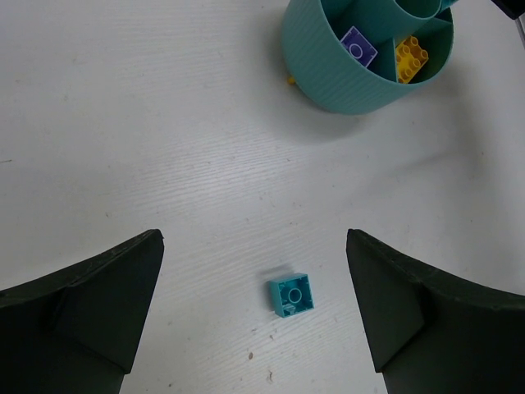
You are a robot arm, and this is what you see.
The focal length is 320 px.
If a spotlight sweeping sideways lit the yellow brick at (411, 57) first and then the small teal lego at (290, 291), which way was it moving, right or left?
left
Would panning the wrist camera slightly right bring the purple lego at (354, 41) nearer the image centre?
yes
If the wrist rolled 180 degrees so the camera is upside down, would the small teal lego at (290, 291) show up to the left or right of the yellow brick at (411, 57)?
right
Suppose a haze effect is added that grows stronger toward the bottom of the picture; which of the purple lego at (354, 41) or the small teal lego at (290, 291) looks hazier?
the small teal lego
